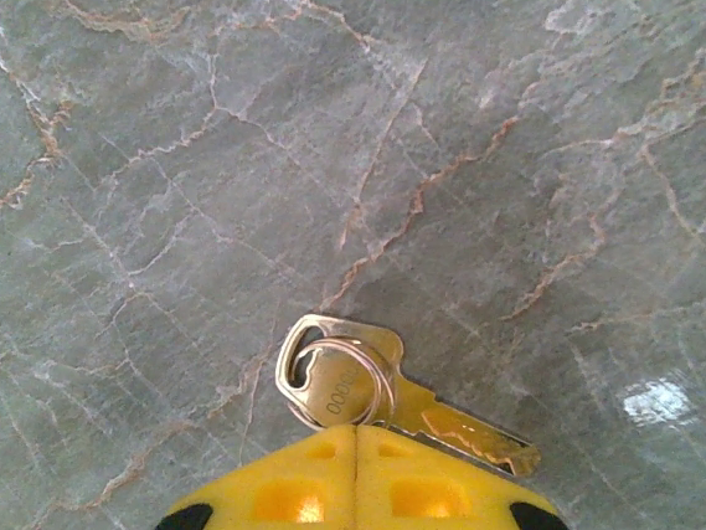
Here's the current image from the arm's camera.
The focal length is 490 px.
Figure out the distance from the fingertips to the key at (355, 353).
about 0.019 m
